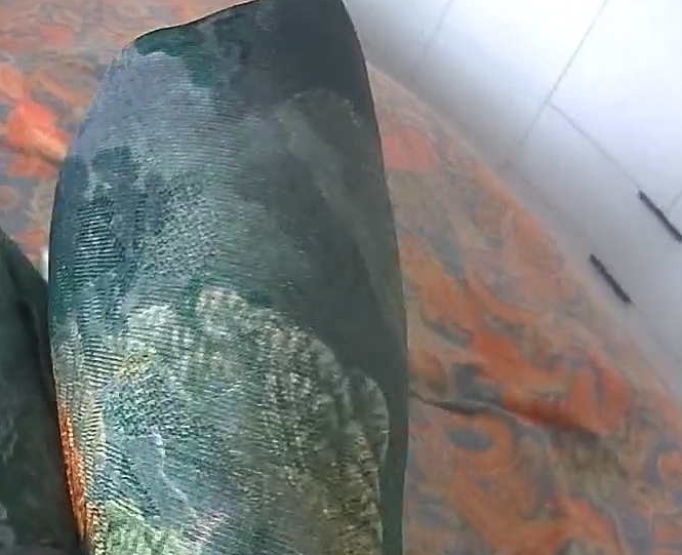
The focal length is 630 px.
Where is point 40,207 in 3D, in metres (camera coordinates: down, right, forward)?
(-0.059, -0.212, 0.421)

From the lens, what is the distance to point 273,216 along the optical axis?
0.070m

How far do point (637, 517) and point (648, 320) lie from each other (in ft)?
3.561

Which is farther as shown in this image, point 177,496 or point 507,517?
point 507,517

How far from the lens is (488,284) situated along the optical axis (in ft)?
1.908

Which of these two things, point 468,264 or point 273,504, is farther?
point 468,264

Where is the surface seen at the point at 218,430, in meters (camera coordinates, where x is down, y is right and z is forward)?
(0.015, -0.012, 0.060)

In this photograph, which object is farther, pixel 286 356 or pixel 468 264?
pixel 468 264

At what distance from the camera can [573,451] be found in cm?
45.5

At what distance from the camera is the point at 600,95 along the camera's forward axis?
1403 mm

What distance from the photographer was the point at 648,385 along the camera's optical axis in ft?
1.908

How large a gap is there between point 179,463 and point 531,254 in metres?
0.643

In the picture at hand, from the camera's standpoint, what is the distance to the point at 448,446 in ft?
1.271

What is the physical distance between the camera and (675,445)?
0.531 metres

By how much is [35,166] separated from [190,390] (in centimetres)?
45.9

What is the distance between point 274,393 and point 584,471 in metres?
0.449

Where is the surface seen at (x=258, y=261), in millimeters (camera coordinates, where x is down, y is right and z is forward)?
(-2, -9, 68)

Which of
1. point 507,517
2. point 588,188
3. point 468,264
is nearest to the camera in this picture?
point 507,517

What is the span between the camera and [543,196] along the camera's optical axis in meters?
1.590

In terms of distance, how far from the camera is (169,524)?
0.056 meters

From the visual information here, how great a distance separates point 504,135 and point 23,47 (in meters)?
1.302

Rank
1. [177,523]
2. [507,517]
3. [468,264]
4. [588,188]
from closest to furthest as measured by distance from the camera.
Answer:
[177,523] → [507,517] → [468,264] → [588,188]

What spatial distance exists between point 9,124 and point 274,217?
0.491 meters
